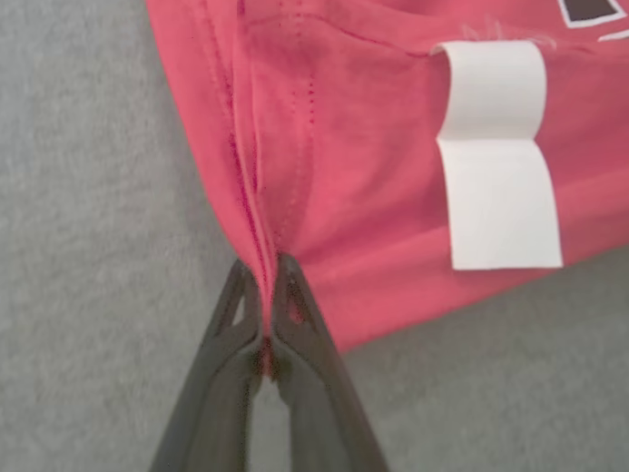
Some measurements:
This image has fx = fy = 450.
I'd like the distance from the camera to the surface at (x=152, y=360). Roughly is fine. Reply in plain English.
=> The z-distance from the camera to the surface at (x=152, y=360) is 0.11 m.
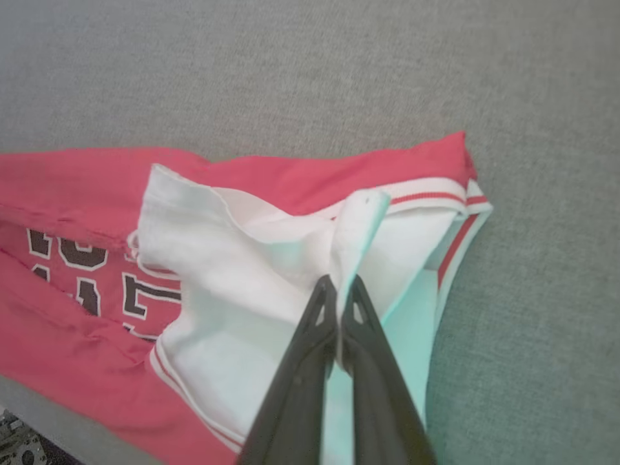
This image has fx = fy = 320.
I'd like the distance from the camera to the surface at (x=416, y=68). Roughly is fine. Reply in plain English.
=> The z-distance from the camera to the surface at (x=416, y=68) is 0.19 m.
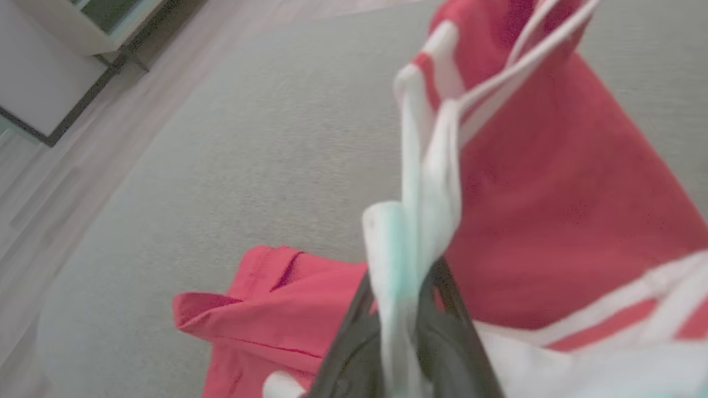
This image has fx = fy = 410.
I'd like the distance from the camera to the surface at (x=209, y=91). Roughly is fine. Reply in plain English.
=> The z-distance from the camera to the surface at (x=209, y=91) is 0.55 m.
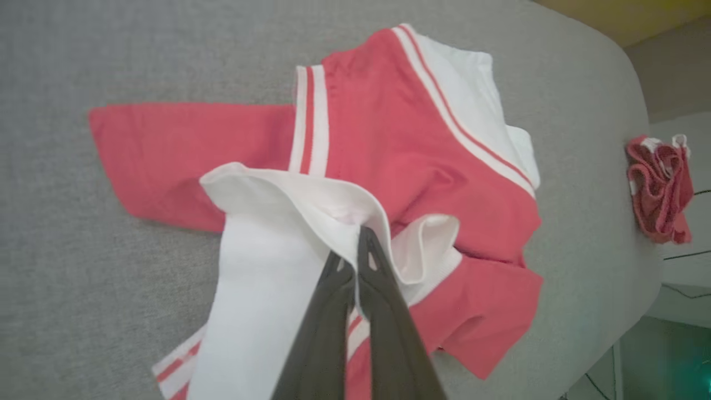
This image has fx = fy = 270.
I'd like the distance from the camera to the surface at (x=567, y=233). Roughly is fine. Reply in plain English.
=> The z-distance from the camera to the surface at (x=567, y=233) is 0.28 m.
